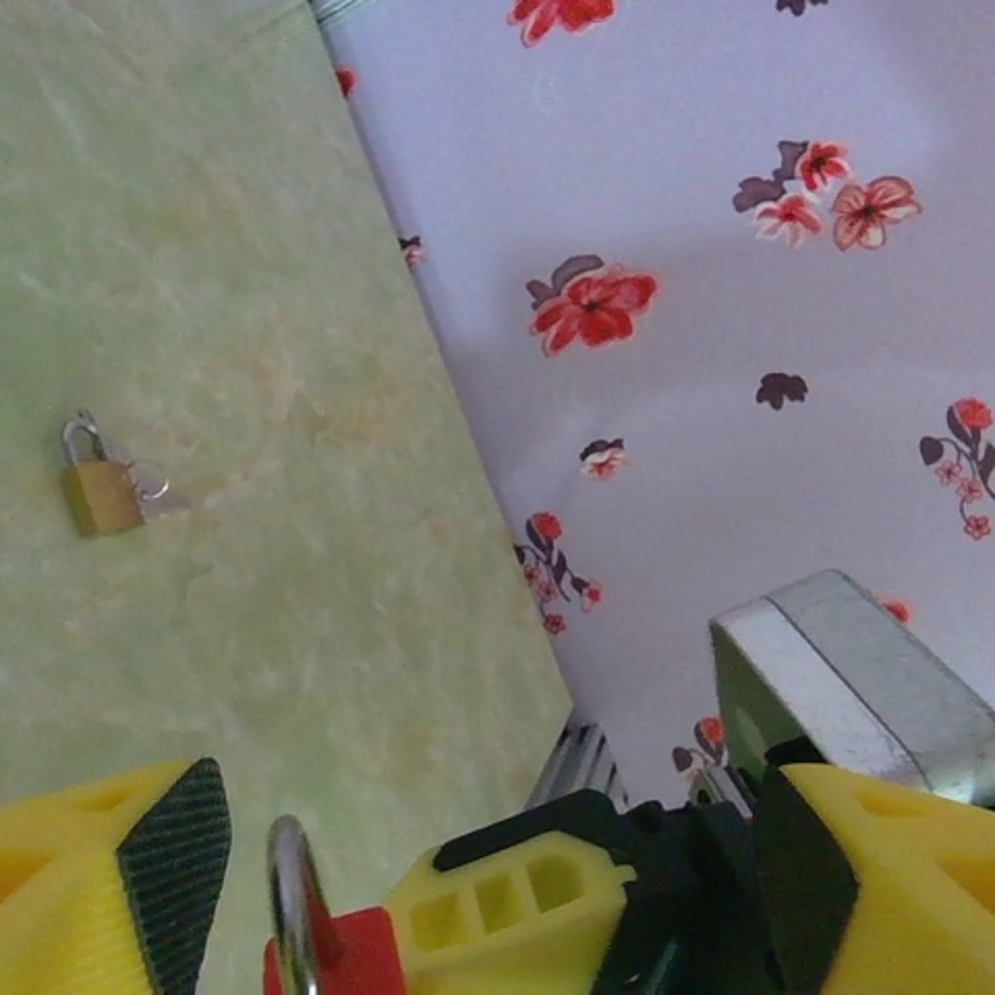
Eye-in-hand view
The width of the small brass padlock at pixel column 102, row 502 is 2.3 centimeters.
